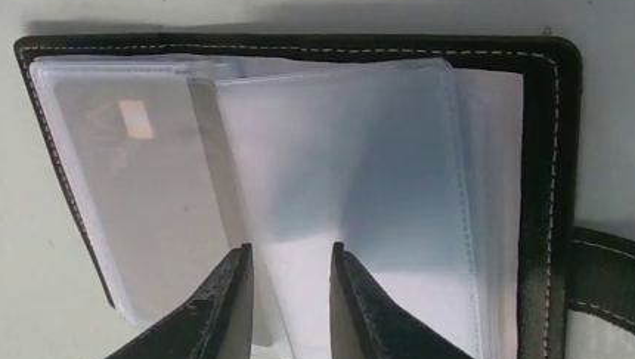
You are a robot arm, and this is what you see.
**Question:** Which is the far one, the pale grey card @ column 130, row 169 or the holder @ column 555, row 176?
**Answer:** pale grey card

**Question:** From the camera, how far is the point at column 405, row 282 (meters)? Leave out the unit.
**Answer:** 0.154

**Question:** Where along the depth axis is the point at column 5, row 257, counting from the camera (meters)? Leave out the unit.
**Answer:** 0.273

**Question:** how far is the holder @ column 555, row 176 from the pale grey card @ column 130, row 169 in real life
(in meters) Leave out the unit.
**Answer:** 0.115

